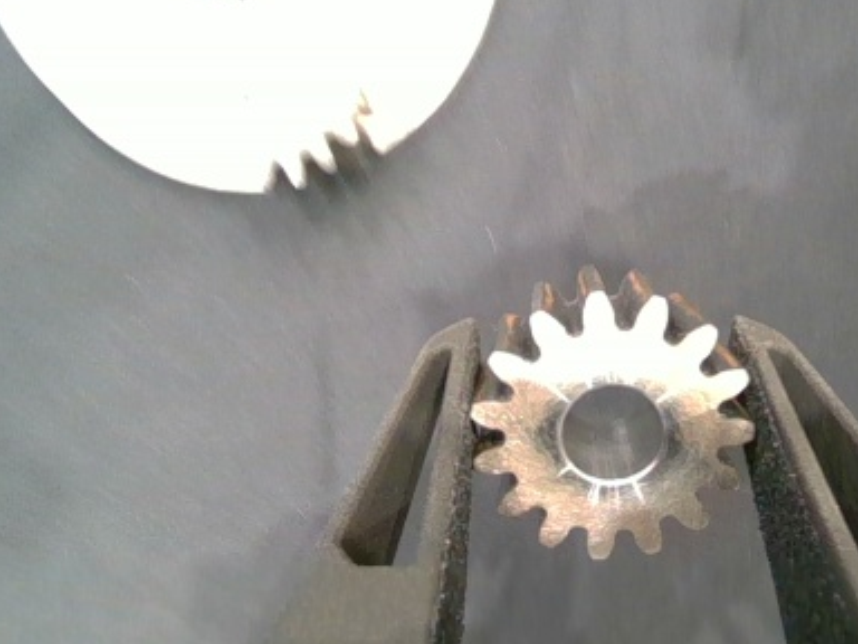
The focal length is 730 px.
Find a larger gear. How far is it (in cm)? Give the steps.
Pixel: (235, 86)
Edges: (43, 82), (456, 82)
Apparent span = 456 - 43 = 413 px
True span ≈ 11.1 cm
Distance = focal length × true span / apparent span = 730 × 11.1 / 413 = 19.6 cm
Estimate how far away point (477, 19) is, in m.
0.191
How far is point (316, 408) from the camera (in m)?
0.209
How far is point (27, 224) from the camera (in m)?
0.206
